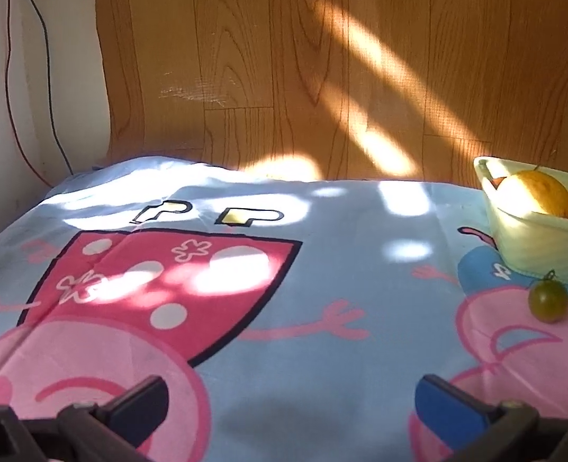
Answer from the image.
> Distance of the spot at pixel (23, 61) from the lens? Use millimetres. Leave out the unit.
468
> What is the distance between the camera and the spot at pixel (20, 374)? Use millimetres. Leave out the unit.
178
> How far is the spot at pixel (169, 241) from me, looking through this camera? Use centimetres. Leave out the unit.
30.8
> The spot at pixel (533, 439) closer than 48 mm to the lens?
No
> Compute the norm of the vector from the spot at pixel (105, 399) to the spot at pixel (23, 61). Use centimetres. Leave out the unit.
55.8
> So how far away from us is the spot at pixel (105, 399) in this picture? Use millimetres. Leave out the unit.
166
